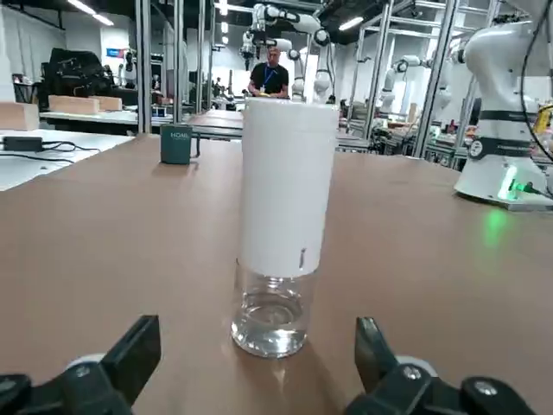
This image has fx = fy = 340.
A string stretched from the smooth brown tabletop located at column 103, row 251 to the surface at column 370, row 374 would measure three hundred fifty-four millimetres.
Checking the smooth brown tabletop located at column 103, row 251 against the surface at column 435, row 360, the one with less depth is the surface at column 435, row 360.
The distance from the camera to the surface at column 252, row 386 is two hundred twenty-three millimetres.
